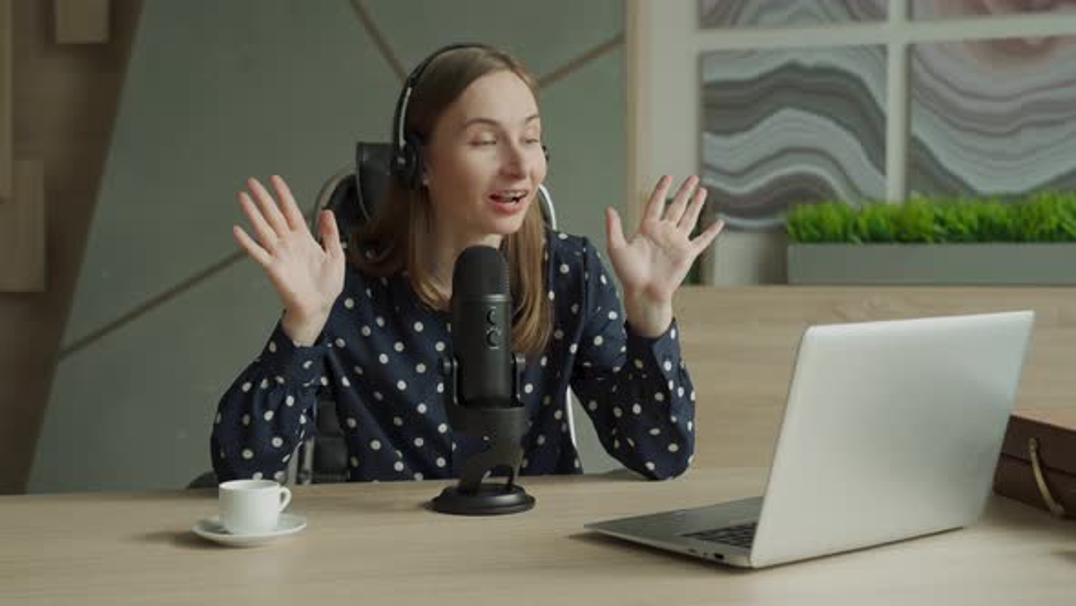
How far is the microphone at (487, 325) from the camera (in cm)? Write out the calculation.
Edges: (478, 245), (486, 406)
Actual size across the line of sight: about 17.6 cm
Size in the image = sqrt((486 - 478)^2 + (406 - 245)^2) = 161 px
Focal length: about 1290 px
Depth = focal length * actual size / size in the image = 1290 * 17.6 / 161 = 141.0 cm
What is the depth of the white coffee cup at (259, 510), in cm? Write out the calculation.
Edges: (218, 500), (290, 500)
Actual size across the line of sight: about 7.1 cm
Size in the image = 290 - 218 = 72 px
Depth = focal length * actual size / size in the image = 1290 * 7.1 / 72 = 127.2 cm
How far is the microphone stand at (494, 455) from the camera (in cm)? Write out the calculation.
Edges: (482, 406), (482, 516)
Actual size across the line of sight: about 12.1 cm
Size in the image = 516 - 406 = 110 px
Depth = focal length * actual size / size in the image = 1290 * 12.1 / 110 = 141.9 cm
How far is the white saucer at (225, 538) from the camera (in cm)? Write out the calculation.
Edges: (191, 531), (306, 526)
Actual size across the line of sight: about 11.4 cm
Size in the image = sqrt((306 - 191)^2 + (531 - 526)^2) = 115 px
Depth = focal length * actual size / size in the image = 1290 * 11.4 / 115 = 127.9 cm
